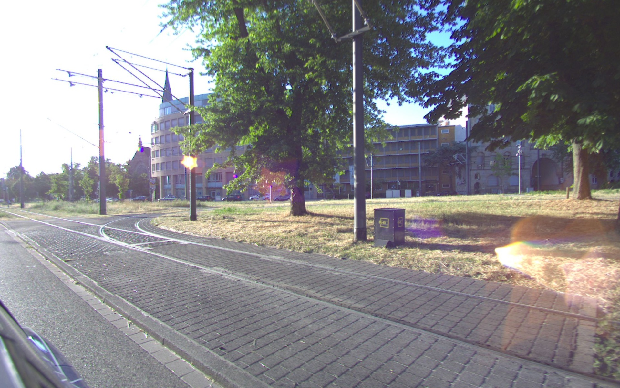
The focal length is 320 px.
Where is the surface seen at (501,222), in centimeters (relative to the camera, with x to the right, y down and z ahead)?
(598, 88, 982)

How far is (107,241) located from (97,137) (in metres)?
16.6

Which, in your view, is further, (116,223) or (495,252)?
(116,223)

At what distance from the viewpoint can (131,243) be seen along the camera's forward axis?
9.89 meters

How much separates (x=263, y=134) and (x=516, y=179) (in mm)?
73074

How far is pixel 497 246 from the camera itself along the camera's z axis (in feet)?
21.9

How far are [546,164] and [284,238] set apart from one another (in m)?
84.2

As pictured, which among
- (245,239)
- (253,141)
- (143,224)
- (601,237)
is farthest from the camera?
(143,224)

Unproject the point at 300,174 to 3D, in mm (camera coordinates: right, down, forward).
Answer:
(-159, -629, 11065)

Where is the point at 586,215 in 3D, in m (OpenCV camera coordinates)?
(8.99, 0.69, 10.28)

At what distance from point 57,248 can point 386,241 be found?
30.3ft

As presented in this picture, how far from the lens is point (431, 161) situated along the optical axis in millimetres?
67040

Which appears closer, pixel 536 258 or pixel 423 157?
pixel 536 258

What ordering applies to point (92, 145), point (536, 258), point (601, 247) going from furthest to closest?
point (92, 145) > point (601, 247) > point (536, 258)

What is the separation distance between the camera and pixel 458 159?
65445 millimetres

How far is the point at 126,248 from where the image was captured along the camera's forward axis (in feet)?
29.8

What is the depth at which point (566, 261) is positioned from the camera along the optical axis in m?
5.40

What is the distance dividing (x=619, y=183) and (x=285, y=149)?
8.51 meters

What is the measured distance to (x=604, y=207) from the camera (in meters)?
12.0

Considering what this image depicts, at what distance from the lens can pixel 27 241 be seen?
36.0 feet

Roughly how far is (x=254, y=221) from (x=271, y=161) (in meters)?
2.74

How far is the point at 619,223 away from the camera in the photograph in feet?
27.9
